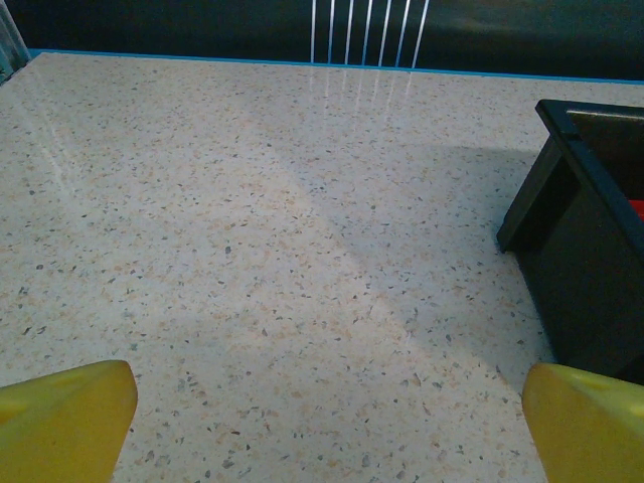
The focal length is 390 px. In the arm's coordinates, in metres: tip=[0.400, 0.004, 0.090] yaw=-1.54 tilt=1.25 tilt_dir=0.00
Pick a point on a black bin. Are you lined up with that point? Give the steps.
Black bin: pixel (574, 223)
Where the gripper would land if lowered straight down: (312, 473)
Offset right in the image ≈ 0.113 m
Offset up in the image ≈ 0.089 m
Image right, in the arm's axes = (cos(yaw), sin(yaw)) = (cos(-1.54), sin(-1.54)) = (0.031, -1.000)
Image up, in the arm's axes = (-sin(yaw), cos(yaw)) = (1.000, 0.031)
Move = offset right × image right + offset up × image up = 0.113 × (0.031, -1.000) + 0.089 × (1.000, 0.031) = (0.093, -0.110) m
Target = tip + move = (0.400, 0.004) + (0.093, -0.110) = (0.493, -0.106) m
Distance to move = √(0.093² + (-0.110)²) = 0.144 m
Lined up (within 0.02 m)? 0.144 ≥ 0.02, so no
